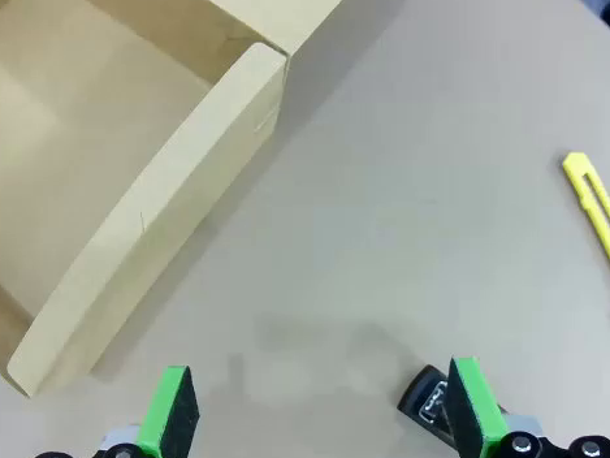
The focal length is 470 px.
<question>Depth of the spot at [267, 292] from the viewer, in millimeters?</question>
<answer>261 millimeters, roughly.</answer>
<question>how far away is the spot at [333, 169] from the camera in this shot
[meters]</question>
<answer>Depth: 0.278 meters.</answer>
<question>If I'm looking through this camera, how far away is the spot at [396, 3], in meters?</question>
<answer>Depth: 0.305 meters.</answer>
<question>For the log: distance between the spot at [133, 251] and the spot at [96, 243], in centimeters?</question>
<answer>1.5 centimeters</answer>
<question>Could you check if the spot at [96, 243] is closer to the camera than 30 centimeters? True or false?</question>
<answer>true</answer>
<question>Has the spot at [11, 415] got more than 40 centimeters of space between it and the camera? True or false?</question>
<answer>false</answer>
